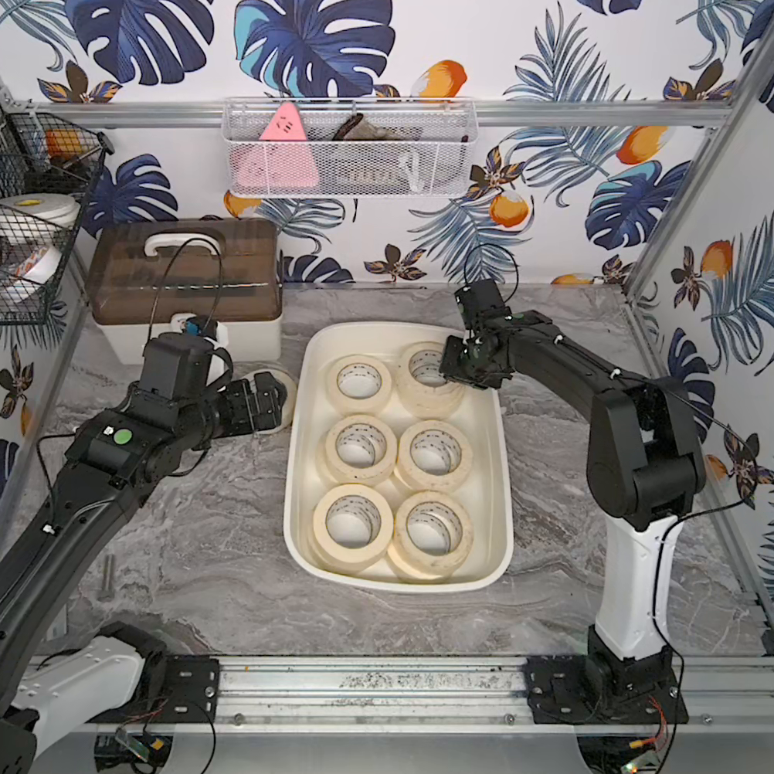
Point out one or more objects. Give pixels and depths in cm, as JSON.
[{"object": "white plastic storage tray", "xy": [394, 481], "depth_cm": 93.2}, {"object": "pink triangle ruler", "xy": [282, 159], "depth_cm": 88.5}, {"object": "white round item in basket", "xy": [26, 218], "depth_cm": 80.6}, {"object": "brown lidded white toolbox", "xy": [233, 278], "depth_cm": 93.4}]
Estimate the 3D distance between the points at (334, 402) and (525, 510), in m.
0.361
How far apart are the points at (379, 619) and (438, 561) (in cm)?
12.4
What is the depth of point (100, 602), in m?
0.832
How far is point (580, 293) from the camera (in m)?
1.228
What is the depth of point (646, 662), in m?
0.647
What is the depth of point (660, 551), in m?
0.590
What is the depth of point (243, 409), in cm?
66.6
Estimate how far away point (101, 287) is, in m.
0.965
